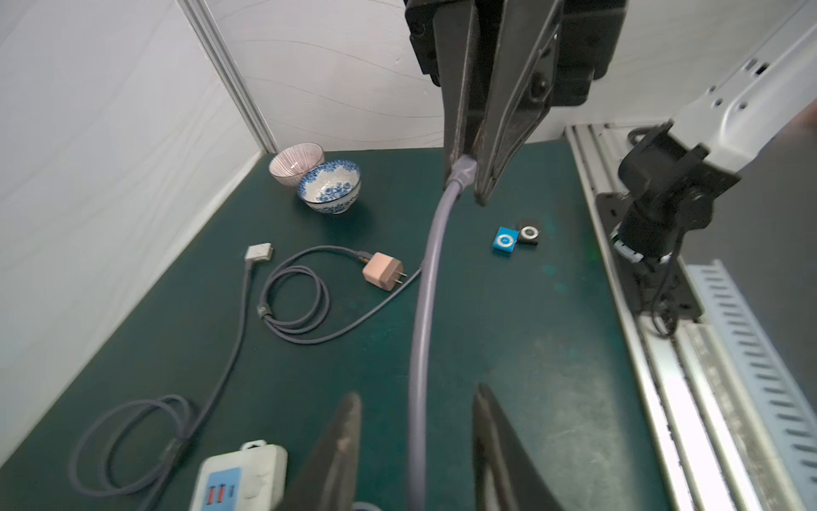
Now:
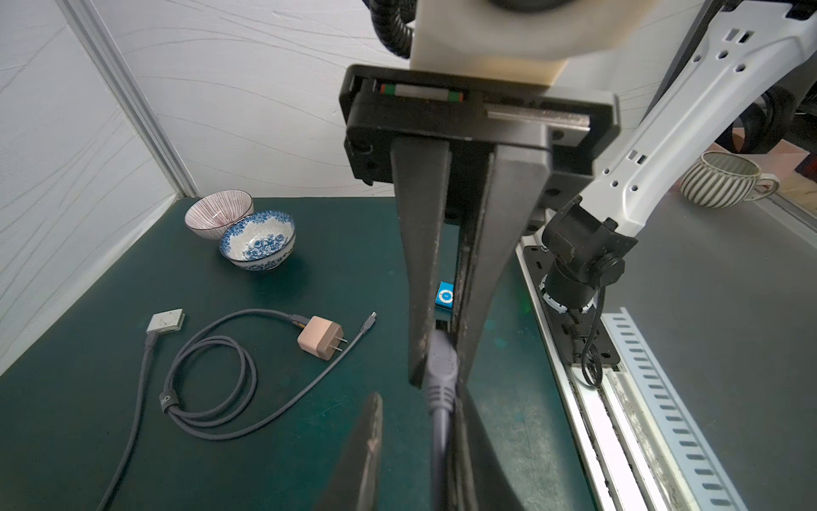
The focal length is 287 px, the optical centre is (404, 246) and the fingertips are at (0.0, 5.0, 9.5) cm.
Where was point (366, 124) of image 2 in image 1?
[417, 4]
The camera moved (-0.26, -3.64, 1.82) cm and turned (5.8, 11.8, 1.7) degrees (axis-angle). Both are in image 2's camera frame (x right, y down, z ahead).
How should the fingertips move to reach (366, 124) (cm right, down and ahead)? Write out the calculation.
Same point in image 1: (417, 4)
Lens distortion: small, but non-square pixels can throw off triangulation
Depth by eye ~ 9.6 cm
Right of the camera ~ -1.3 cm
Down from the camera ~ -3.8 cm
Offset = (right, down, depth) - fingertips = (-1.3, -3.8, 9.6) - (0.0, 5.0, 9.5) = (-1.3, -8.8, 0.1) cm
Between the fingers? no
